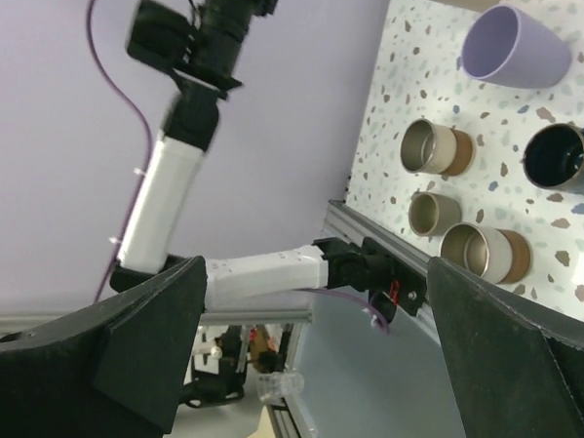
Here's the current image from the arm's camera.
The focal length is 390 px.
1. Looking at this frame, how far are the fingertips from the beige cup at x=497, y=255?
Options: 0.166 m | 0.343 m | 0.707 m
0.343 m
